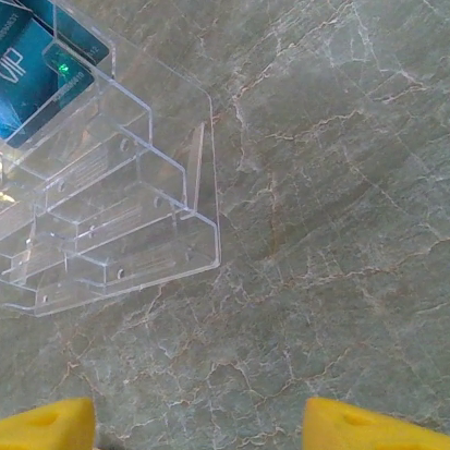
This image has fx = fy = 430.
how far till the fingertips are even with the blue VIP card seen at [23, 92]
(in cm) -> 16 centimetres
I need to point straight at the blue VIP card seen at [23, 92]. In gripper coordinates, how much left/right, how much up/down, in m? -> left 0.09 metres; up 0.05 metres
